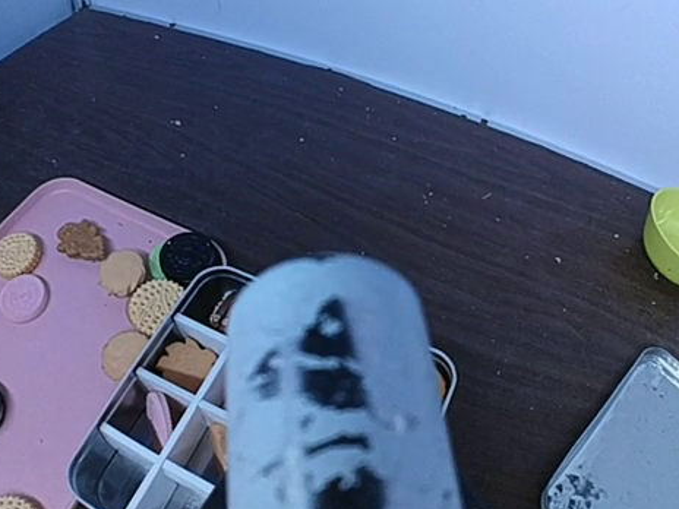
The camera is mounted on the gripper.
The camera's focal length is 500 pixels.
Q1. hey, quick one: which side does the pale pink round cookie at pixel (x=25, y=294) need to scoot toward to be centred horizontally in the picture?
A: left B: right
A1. B: right

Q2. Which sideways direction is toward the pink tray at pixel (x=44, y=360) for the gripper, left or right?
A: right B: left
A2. B: left

